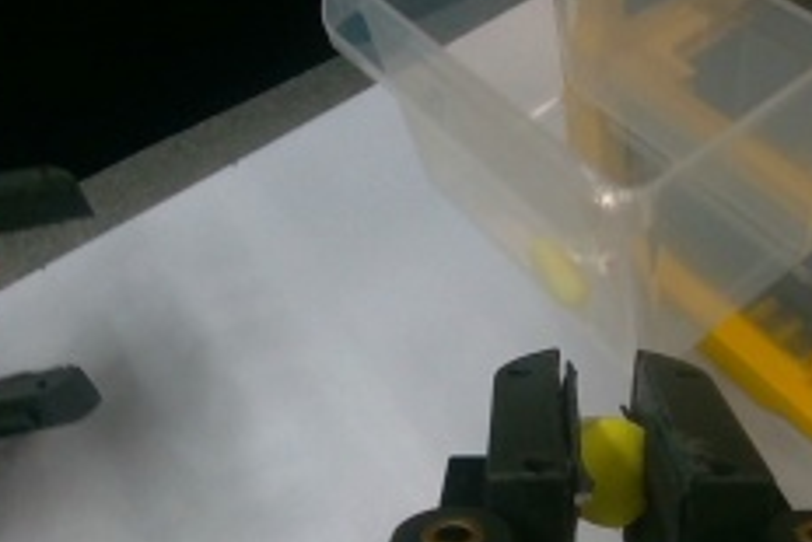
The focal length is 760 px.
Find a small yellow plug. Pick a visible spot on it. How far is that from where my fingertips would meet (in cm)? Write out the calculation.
Where the fingertips would meet: pixel (580, 421), depth ≈ 11.2 cm
Small yellow plug: pixel (614, 470), depth ≈ 9.5 cm
Forward = object depth − fingertip depth = 9.5 − 11.2 = -1.7 cm
Right of the fingertips ≈ 0.3 cm
Down from the fingertips ≈ 0.5 cm
Straight-line distance = √(forward² + right² + down²) = √((-1.7)² + 0.3² + 0.5²) = 1.8 cm
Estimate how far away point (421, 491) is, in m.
0.339
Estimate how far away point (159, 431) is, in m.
0.376
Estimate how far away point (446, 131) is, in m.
0.176
